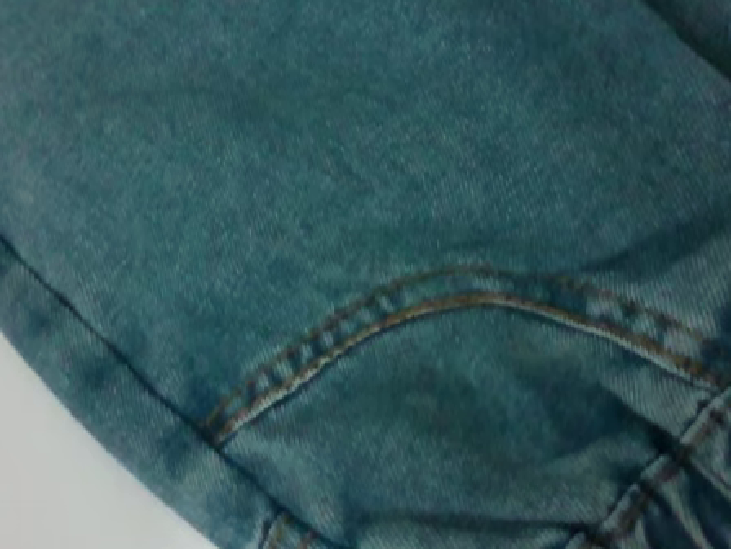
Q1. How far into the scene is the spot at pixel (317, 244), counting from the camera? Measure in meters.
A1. It's about 0.245 m away.

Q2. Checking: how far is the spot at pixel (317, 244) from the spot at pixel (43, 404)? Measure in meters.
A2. Close to 0.082 m.

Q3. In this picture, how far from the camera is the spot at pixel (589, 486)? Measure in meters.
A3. It's about 0.220 m away.

